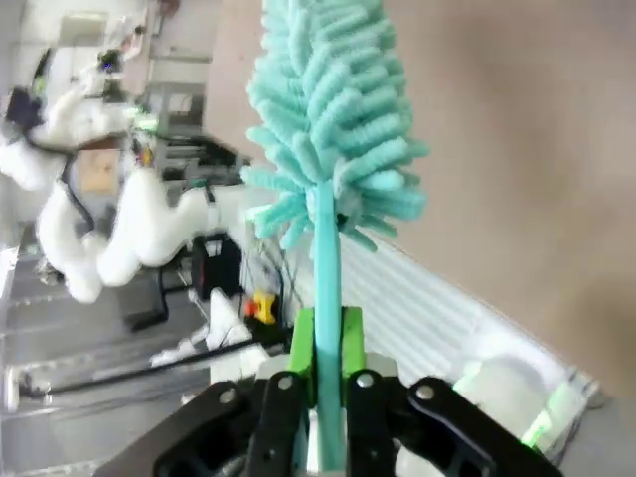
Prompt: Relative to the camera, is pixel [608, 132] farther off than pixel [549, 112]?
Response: No.

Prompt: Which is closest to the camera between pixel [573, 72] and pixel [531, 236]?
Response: Pixel [573, 72].

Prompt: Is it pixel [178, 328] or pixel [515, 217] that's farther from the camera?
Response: Pixel [178, 328].

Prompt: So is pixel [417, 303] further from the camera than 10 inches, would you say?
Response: Yes.

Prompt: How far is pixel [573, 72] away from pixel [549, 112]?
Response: Approx. 2.1 inches.

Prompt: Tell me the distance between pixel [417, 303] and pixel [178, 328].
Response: Approx. 150.8 inches.

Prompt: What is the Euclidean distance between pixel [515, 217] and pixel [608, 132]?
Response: Approx. 5.5 inches.

